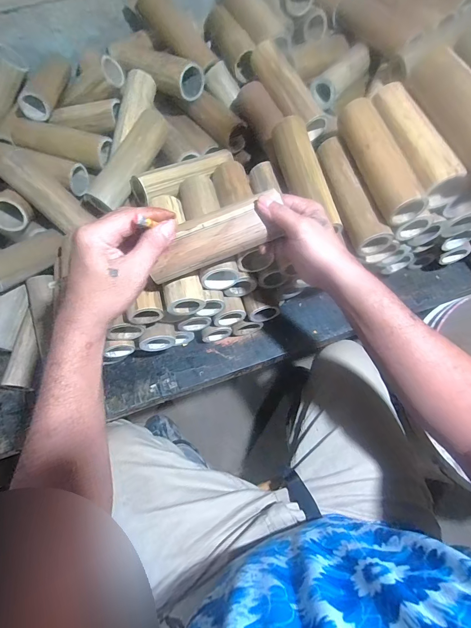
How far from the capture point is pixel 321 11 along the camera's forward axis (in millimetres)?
571

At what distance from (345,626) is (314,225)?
1.095 ft

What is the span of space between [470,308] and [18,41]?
1101 millimetres

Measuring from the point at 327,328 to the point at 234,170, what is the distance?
0.316m

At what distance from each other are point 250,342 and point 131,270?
1.093 ft

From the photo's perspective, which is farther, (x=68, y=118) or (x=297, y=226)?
(x=68, y=118)

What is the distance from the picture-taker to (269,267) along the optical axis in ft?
1.533

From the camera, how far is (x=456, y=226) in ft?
1.568

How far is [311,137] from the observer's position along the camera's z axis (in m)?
0.531

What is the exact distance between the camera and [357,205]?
41.1cm

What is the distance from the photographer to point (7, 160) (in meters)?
0.510

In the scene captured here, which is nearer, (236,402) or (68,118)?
(68,118)

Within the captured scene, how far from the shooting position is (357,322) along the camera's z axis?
362 millimetres

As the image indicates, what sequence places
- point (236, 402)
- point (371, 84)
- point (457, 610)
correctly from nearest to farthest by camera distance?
point (457, 610)
point (371, 84)
point (236, 402)

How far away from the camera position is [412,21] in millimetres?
500

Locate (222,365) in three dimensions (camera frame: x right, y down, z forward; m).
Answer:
(-0.023, 0.093, 0.560)

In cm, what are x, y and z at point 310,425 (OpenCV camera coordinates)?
(13.3, 19.8, 55.6)

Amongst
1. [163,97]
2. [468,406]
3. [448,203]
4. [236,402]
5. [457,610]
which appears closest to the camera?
[457,610]

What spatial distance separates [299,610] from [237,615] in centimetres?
4.9

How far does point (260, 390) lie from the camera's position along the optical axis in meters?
1.058

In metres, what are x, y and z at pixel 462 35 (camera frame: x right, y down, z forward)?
(0.306, -0.376, 0.423)

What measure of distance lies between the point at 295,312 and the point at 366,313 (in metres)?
0.254

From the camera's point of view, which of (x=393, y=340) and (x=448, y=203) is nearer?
(x=393, y=340)
